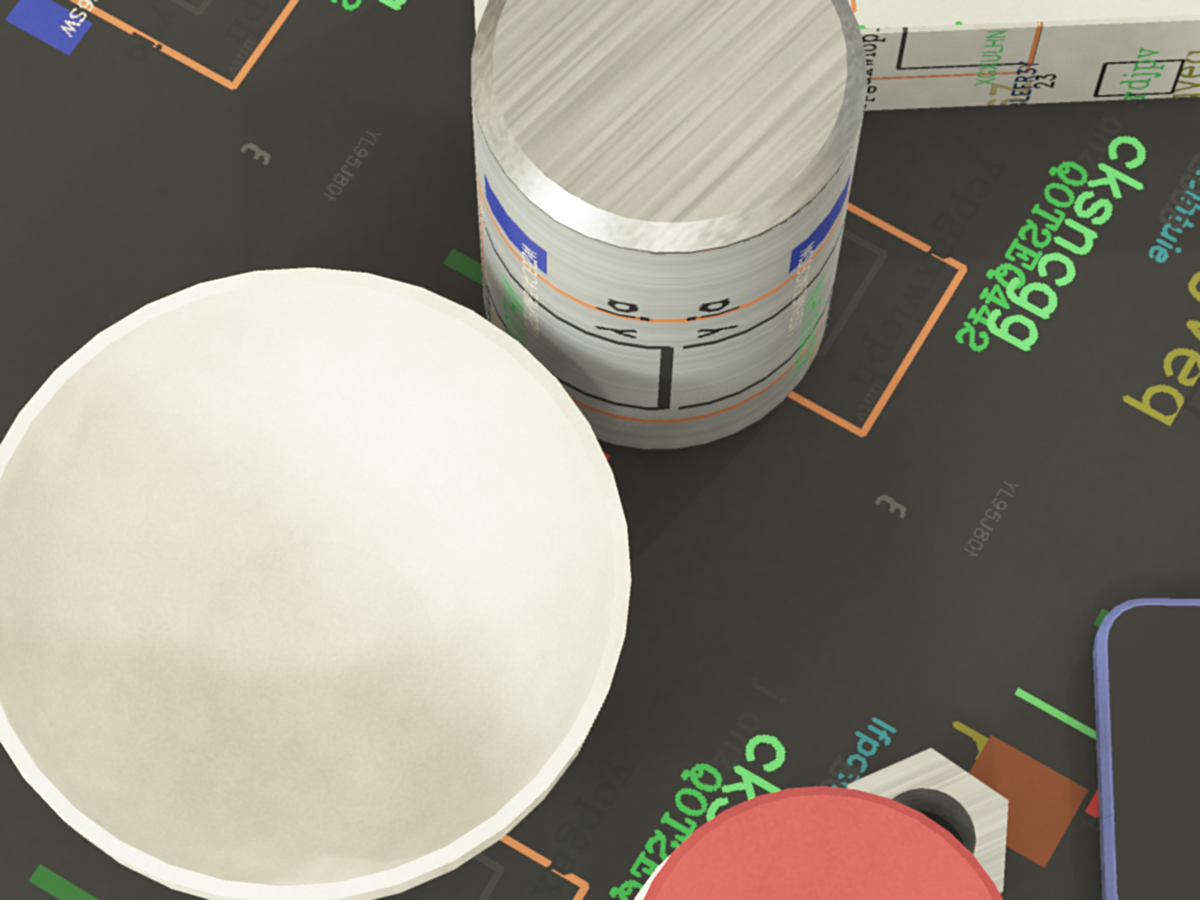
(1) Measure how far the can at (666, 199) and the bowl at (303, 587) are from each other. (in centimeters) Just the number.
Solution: 13.4
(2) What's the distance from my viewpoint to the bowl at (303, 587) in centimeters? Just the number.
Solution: 72.5
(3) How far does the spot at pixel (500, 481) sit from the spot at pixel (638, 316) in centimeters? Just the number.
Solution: 6.2
